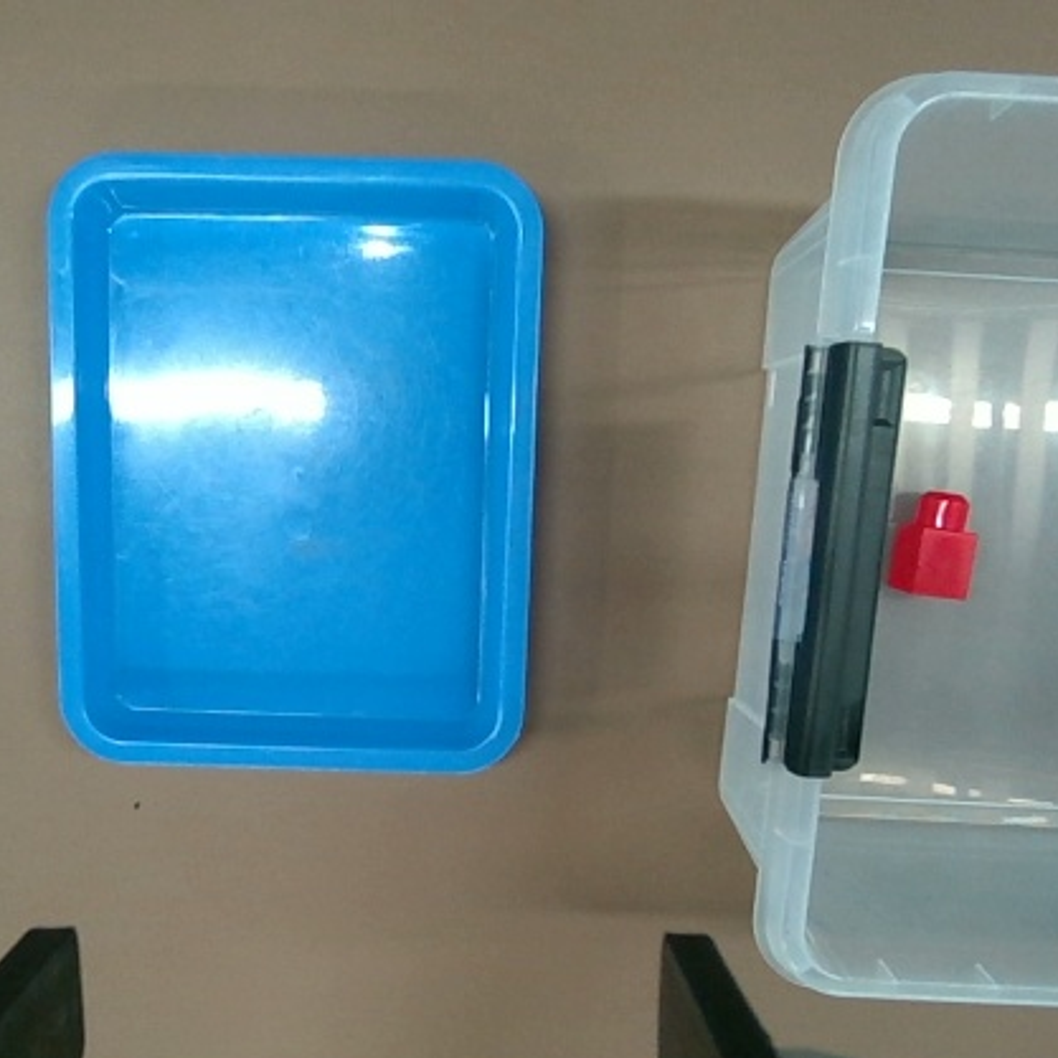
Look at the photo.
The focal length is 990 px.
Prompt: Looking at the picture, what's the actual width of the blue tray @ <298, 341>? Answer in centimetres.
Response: About 26.1 centimetres across.

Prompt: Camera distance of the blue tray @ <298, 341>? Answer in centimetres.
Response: I'd estimate 55.4 centimetres.

